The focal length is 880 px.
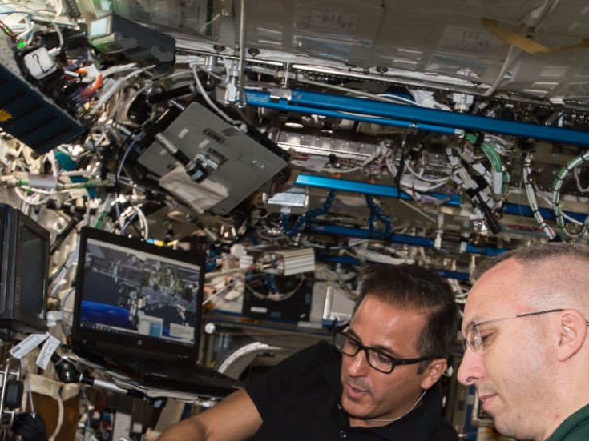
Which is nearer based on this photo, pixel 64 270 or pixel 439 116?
pixel 439 116

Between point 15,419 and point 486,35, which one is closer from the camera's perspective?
point 486,35

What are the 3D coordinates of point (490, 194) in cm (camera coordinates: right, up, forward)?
(104, 14, 460)

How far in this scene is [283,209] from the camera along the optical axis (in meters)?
5.74

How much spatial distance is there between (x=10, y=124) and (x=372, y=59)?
148 centimetres

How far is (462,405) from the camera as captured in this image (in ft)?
32.4

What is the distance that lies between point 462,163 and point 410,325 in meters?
1.68

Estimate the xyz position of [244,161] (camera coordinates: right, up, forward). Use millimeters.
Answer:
(-215, 260, 4228)

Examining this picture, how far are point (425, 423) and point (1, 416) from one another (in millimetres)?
1781

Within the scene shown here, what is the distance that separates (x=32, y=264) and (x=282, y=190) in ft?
4.67

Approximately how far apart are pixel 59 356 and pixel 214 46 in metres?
1.90

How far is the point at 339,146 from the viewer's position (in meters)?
4.79

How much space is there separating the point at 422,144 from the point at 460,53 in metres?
1.10

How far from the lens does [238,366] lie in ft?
27.3

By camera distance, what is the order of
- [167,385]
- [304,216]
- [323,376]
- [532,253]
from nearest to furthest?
[532,253] < [323,376] < [167,385] < [304,216]

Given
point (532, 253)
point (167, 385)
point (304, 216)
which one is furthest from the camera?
point (304, 216)

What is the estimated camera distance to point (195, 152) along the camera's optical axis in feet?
14.0

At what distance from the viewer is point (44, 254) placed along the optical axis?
4.25 meters

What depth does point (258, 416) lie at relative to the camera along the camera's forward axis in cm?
333

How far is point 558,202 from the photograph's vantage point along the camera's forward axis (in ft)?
14.4

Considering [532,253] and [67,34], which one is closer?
[532,253]

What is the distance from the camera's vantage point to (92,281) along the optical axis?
4122 mm

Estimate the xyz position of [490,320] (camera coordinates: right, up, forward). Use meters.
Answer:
(0.46, -0.23, 1.99)
